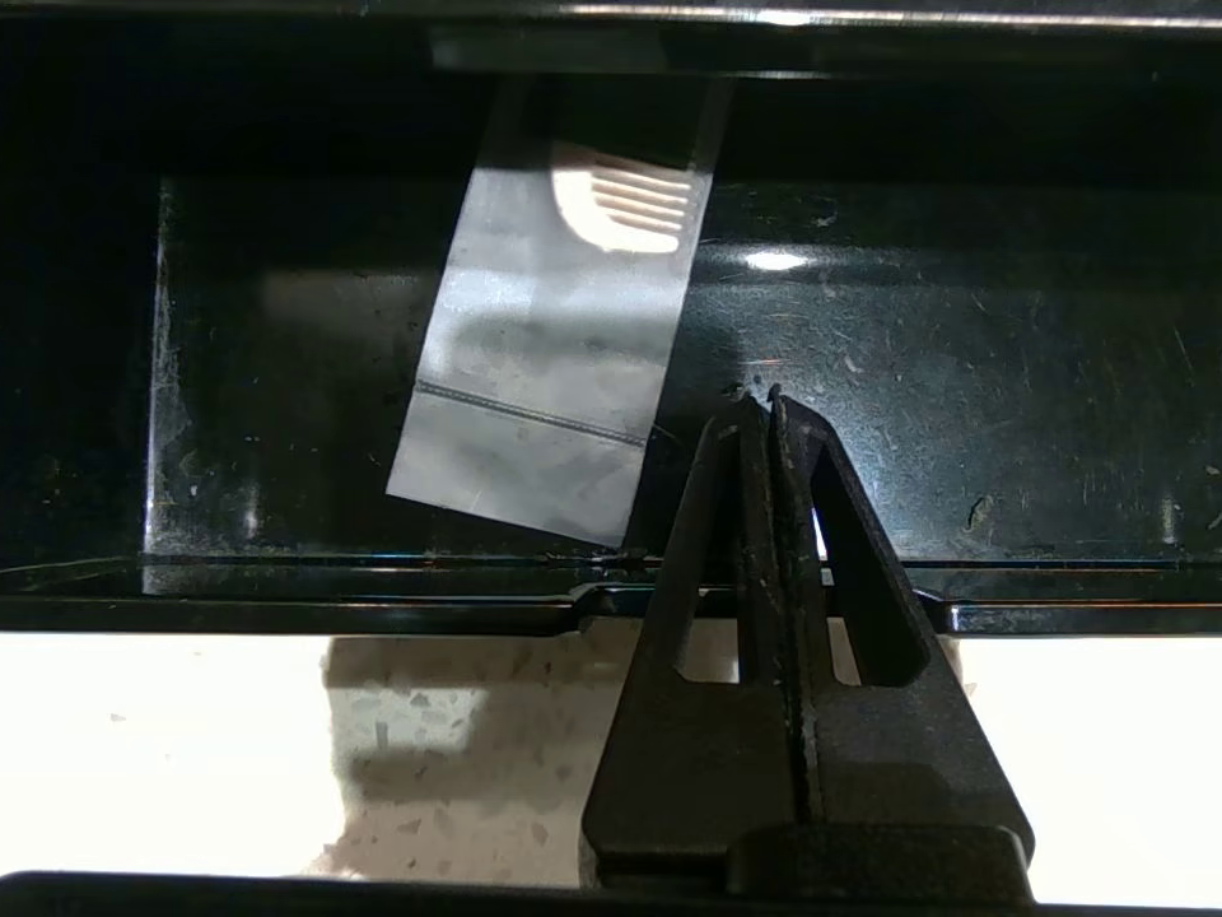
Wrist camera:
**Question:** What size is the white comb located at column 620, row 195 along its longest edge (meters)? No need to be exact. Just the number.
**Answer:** 0.02

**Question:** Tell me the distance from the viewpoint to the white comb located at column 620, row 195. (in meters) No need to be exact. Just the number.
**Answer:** 0.13

